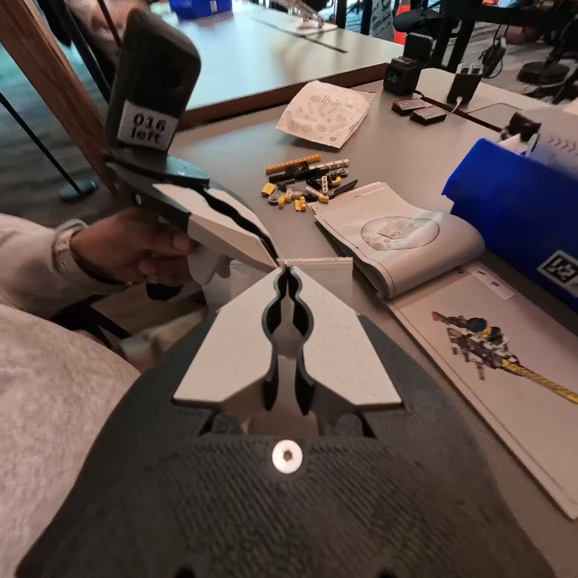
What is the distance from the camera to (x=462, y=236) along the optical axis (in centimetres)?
26.0

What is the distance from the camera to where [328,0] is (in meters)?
3.336

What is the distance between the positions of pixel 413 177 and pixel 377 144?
0.392ft

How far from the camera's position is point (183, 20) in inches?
52.13

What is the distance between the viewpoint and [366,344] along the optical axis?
8.2 centimetres

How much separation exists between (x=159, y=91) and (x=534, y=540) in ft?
1.265

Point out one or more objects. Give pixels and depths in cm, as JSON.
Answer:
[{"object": "open instruction booklet", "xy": [397, 237], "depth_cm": 28.1}, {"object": "bench", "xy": [237, 150], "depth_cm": 48.2}]

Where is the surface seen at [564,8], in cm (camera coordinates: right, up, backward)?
(130.1, 132.5, -114.6)

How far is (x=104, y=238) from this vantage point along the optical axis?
0.733 feet

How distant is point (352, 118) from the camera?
47.6 centimetres

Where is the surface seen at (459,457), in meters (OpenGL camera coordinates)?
(0.037, -0.037, -0.053)

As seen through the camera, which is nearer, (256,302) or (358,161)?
(256,302)

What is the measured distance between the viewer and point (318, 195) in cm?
36.6

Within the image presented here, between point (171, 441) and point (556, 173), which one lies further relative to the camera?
point (556, 173)

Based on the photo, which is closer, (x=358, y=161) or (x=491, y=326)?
(x=491, y=326)

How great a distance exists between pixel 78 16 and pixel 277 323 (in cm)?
194.3

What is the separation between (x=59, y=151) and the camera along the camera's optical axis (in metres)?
2.231

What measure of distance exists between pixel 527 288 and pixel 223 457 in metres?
0.336
